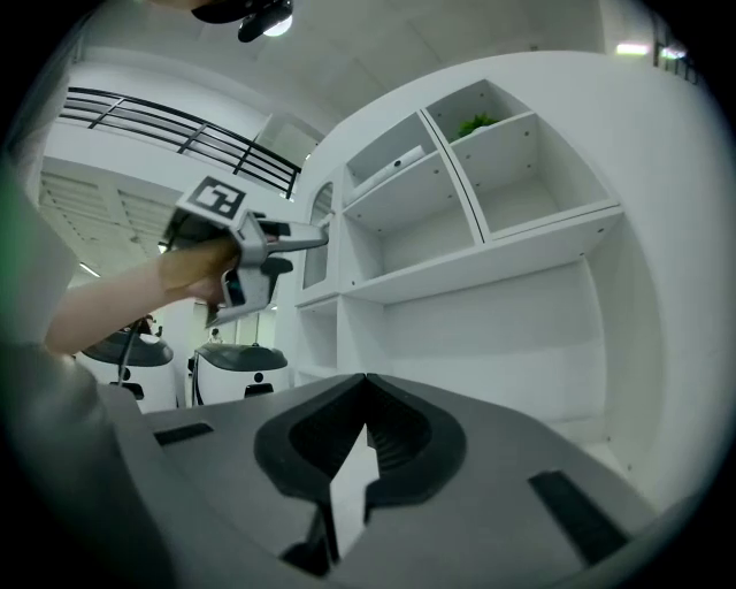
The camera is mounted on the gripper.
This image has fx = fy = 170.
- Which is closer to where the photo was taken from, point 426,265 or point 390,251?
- point 426,265
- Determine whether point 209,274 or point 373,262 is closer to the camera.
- point 209,274
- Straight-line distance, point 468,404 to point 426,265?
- ~31.6 cm
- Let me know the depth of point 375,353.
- ~58.0 cm
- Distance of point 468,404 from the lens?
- ~6.4 cm
